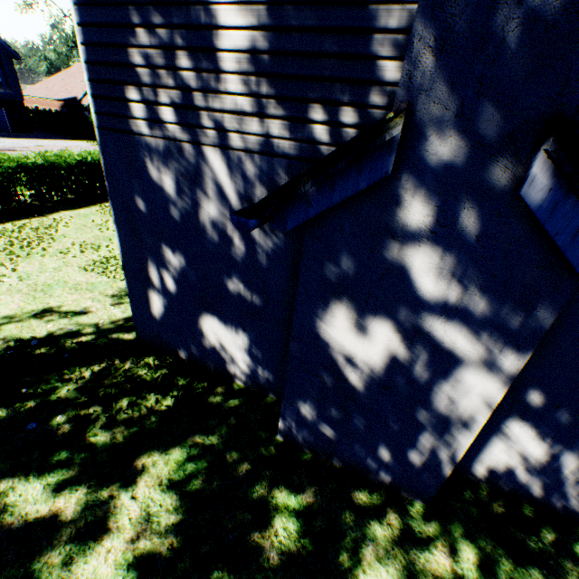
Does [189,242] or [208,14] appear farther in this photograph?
[189,242]

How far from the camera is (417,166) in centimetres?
205

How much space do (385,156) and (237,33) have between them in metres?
1.93

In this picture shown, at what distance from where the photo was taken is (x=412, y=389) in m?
2.87

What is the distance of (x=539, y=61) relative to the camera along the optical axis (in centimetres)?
162

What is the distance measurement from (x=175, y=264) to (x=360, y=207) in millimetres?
2919

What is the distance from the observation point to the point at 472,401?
105 inches

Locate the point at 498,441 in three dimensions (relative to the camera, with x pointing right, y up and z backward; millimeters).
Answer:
(2485, -1816, -3449)

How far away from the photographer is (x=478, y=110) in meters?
1.80

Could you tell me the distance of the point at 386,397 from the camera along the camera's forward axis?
9.95 ft

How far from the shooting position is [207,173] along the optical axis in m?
3.37

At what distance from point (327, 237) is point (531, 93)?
5.03ft

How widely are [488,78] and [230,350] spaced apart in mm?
4169

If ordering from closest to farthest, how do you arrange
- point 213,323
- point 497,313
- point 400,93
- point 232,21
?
point 400,93
point 497,313
point 232,21
point 213,323

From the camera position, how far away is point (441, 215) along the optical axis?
2127 millimetres

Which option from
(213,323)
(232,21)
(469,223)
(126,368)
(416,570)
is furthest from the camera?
(126,368)

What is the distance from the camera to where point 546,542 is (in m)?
3.31

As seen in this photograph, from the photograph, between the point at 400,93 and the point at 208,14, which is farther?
the point at 208,14

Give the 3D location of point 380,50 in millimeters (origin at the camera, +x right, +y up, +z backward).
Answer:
(729, 1918, -2320)

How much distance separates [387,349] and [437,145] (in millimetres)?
1759

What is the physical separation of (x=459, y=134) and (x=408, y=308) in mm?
1336

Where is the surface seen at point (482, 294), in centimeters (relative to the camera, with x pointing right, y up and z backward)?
(150, -4, -225)

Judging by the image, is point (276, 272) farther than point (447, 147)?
Yes
